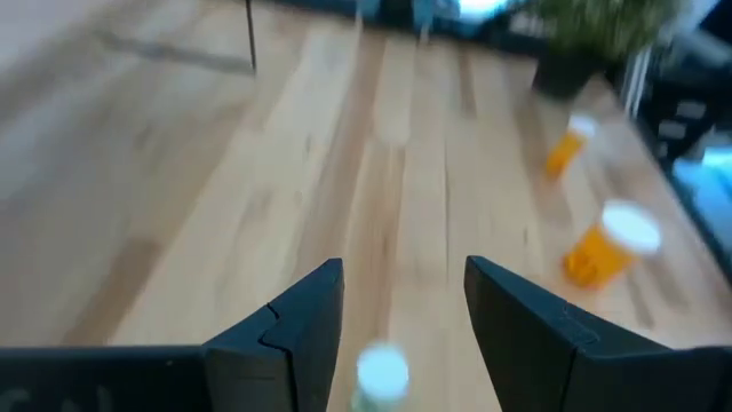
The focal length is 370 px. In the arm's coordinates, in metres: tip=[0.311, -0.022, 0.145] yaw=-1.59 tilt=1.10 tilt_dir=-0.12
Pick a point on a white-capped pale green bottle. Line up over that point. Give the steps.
White-capped pale green bottle: at (381, 372)
Going straight down, the gripper lands at: (356, 382)
Offset right in the image ≈ 0.012 m
Offset up in the image ≈ 0.005 m
Image right, in the arm's axes = (cos(yaw), sin(yaw)) = (cos(-1.59), sin(-1.59)) = (-0.019, -1.000)
Image up, in the arm's axes = (-sin(yaw), cos(yaw)) = (1.000, -0.019)
Move = offset right × image right + offset up × image up = 0.012 × (-0.019, -1.000) + 0.005 × (1.000, -0.019) = (0.005, -0.012) m
Target = tip + move = (0.311, -0.022) + (0.005, -0.012) = (0.316, -0.034) m
Distance to move = √(0.005² + (-0.012)²) = 0.013 m
Lined up before the move (within 0.02 m)? 0.013 < 0.02, so yes
